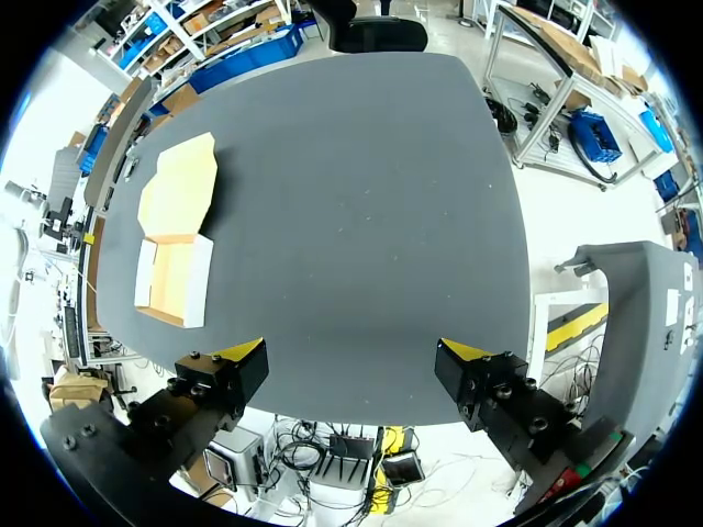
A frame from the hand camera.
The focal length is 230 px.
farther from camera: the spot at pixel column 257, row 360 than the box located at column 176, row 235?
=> no
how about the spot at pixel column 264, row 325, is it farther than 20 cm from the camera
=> yes
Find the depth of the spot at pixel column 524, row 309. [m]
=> 0.235 m
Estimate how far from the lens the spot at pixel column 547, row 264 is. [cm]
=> 86.1 cm
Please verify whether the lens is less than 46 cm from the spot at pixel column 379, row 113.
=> yes
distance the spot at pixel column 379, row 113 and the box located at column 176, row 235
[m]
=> 0.395 m
